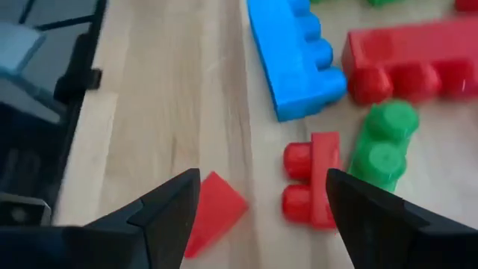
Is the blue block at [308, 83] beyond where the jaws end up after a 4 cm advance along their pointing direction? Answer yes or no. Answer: Yes
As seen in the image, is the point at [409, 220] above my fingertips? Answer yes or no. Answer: No
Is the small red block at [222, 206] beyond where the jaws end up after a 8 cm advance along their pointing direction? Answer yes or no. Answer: No
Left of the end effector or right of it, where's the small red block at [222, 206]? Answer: left
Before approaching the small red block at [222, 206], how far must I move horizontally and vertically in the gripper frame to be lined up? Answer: 2.2 cm left, 4.5 cm down
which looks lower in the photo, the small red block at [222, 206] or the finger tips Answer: The small red block at [222, 206]
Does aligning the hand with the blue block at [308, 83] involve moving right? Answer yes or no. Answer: Yes
